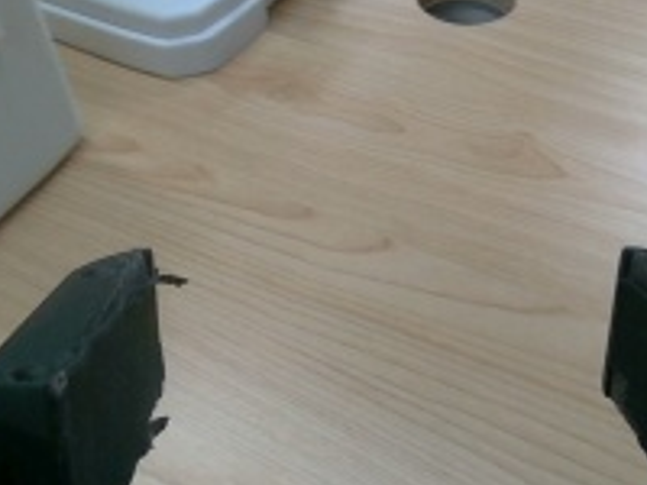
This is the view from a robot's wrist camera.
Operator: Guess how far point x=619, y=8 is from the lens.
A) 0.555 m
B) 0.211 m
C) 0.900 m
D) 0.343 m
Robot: D) 0.343 m
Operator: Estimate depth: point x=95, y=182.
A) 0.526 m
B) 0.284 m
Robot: B) 0.284 m
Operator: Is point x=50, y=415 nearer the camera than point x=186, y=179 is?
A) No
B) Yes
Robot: B) Yes
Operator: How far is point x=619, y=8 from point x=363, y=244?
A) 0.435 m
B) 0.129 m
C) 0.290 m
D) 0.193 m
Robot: D) 0.193 m
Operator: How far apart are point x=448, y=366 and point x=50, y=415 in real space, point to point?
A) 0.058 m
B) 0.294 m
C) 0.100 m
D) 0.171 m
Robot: D) 0.171 m
